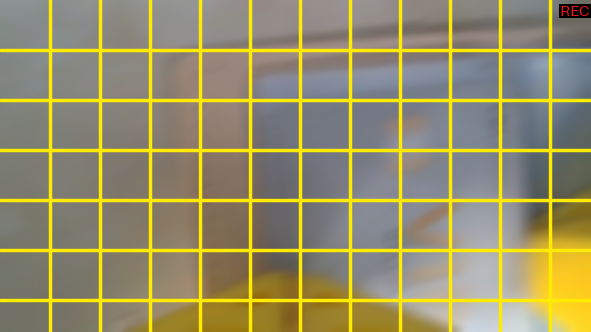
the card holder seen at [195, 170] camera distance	94 mm
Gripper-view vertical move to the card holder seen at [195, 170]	up
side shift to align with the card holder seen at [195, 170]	left by 18 mm
